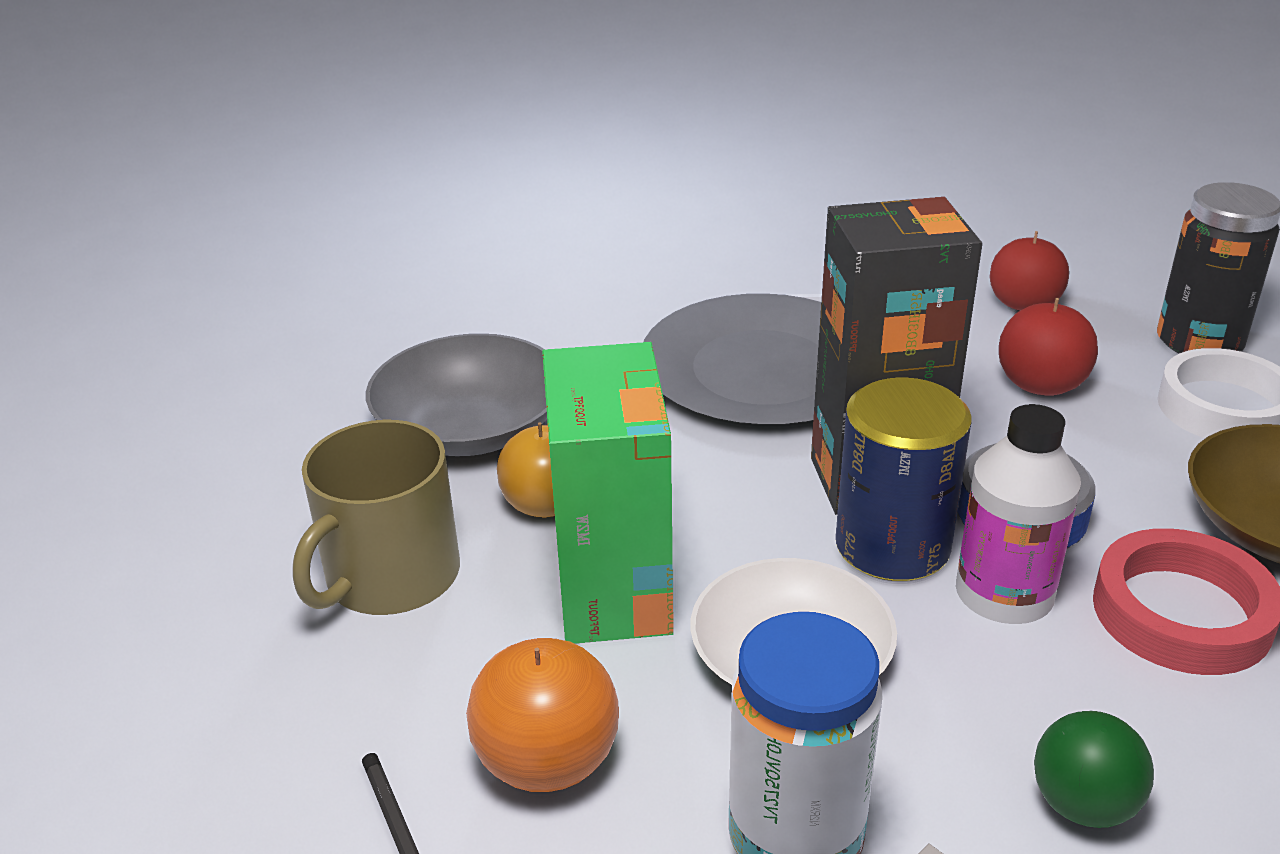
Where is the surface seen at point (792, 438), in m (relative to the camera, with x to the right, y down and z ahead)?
(0.112, 0.008, 0.919)

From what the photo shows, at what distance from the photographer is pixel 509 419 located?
94.1cm

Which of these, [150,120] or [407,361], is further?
[150,120]

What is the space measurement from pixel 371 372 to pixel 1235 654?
25.60 inches

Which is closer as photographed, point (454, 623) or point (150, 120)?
point (454, 623)

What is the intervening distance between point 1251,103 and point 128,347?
122.9cm

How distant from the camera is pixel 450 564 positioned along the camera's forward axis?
79.0cm

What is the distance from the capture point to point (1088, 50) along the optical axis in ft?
5.24

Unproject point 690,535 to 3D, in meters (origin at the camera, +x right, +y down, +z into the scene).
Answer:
(0.033, 0.072, 0.832)

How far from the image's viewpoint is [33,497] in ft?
2.90

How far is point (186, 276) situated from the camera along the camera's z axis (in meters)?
1.15

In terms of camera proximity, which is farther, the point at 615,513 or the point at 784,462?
the point at 784,462

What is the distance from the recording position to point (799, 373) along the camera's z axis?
98.3 cm

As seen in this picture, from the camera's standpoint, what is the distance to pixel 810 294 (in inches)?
42.35

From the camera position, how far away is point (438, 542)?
0.77m

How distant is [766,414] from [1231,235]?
36.9cm

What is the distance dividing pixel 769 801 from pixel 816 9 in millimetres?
1421
